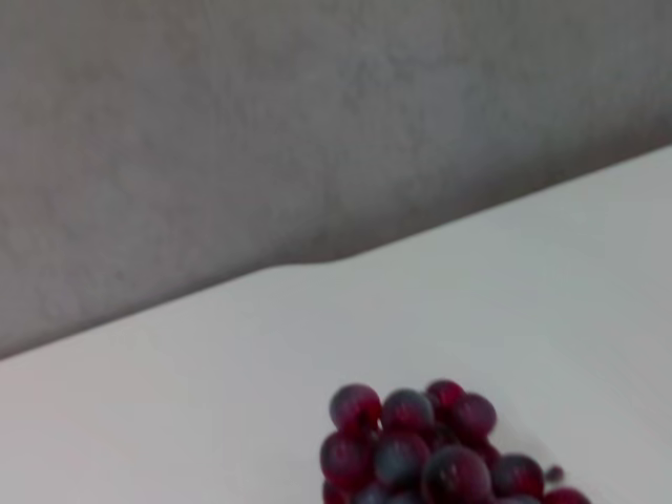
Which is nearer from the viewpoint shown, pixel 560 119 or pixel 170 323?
pixel 170 323

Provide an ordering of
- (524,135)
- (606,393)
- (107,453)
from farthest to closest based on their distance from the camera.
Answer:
(524,135)
(107,453)
(606,393)

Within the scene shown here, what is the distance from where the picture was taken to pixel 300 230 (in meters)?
0.440

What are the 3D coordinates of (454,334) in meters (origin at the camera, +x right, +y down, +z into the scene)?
(0.065, 0.041, 0.332)

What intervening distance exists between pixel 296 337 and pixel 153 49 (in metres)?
0.181

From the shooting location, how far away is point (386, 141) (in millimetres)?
424

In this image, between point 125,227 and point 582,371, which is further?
point 125,227

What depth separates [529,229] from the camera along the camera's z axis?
15.72 inches

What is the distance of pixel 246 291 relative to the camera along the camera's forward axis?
0.418 metres

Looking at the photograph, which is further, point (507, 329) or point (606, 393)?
point (507, 329)

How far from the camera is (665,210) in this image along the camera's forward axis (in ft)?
1.254

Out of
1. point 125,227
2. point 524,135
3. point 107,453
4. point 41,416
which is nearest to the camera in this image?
point 107,453

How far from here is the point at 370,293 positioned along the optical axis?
38.2cm

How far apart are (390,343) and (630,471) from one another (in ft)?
0.430

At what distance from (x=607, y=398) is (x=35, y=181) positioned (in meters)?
0.324

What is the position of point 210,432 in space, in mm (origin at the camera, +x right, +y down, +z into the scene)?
(-58, 87, 314)

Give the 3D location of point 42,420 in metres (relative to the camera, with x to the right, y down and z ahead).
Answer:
(-0.158, 0.092, 0.357)

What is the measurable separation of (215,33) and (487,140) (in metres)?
0.197

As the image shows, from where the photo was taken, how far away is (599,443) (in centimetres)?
25.3

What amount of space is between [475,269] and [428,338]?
6.6 cm

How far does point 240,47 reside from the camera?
14.66 inches

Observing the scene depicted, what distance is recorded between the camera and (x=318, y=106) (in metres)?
0.401

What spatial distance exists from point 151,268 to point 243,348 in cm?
10.0
